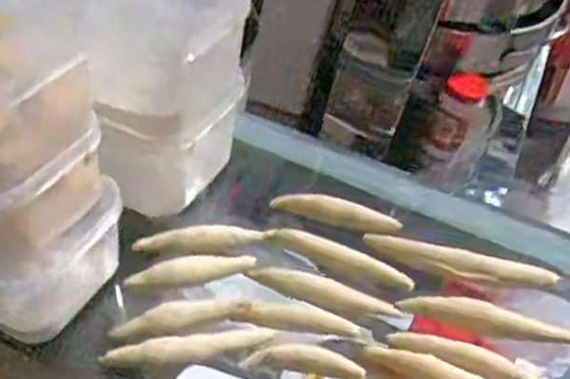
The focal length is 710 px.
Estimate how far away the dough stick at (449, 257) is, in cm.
63.6
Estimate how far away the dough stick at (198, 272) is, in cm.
61.7
